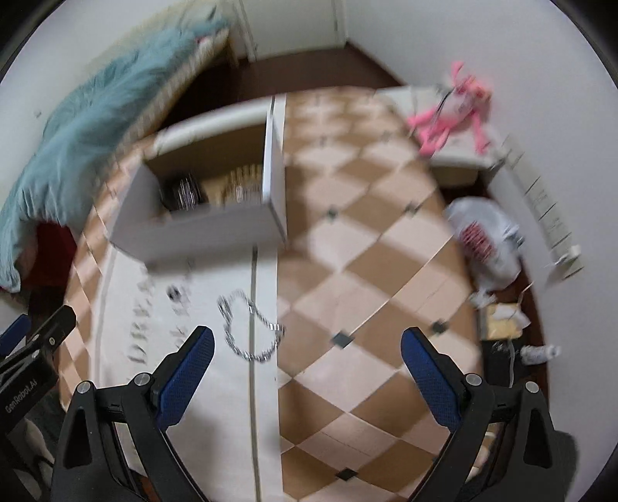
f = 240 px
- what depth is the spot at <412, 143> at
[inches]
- 10 inches
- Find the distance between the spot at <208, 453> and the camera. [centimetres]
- 15 centimetres
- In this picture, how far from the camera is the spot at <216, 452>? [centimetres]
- 15 centimetres
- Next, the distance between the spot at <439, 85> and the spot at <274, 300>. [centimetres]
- 101 centimetres
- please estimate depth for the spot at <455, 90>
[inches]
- 20 inches
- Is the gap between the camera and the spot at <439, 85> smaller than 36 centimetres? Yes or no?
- no
